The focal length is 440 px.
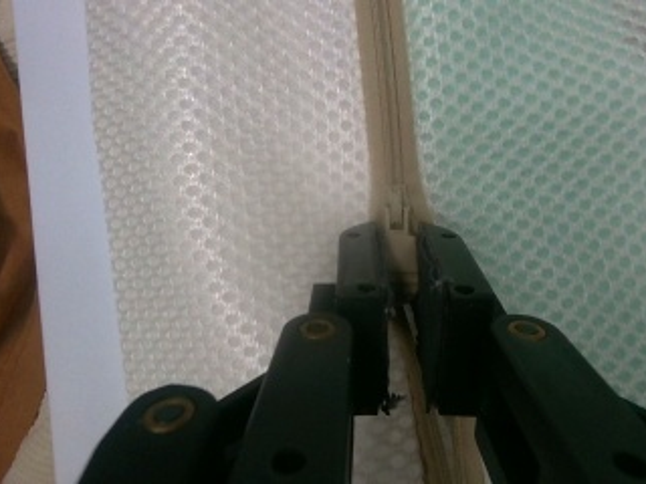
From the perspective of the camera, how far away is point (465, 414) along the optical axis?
0.077 m

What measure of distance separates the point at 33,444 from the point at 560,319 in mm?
210

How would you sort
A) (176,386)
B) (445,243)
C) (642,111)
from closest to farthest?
(176,386)
(445,243)
(642,111)

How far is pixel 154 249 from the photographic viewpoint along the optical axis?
0.128 meters

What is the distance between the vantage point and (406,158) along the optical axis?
0.323ft

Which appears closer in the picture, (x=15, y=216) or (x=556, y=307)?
(x=556, y=307)

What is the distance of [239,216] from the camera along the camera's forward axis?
0.123 metres

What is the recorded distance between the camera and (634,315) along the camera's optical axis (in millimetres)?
113

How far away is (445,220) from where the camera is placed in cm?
9.9

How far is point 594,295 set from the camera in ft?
0.377

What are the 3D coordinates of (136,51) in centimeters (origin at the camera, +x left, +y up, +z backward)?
(5.3, 5.5, -12.9)

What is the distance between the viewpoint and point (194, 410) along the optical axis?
6.0 cm

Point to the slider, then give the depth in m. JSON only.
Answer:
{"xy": [396, 216], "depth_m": 0.098}

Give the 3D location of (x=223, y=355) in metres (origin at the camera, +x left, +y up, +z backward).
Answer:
(0.026, -0.030, -0.117)

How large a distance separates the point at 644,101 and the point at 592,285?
53 mm

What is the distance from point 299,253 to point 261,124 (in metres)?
0.038

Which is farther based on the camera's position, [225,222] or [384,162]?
[225,222]

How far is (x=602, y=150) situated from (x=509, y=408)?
88 millimetres
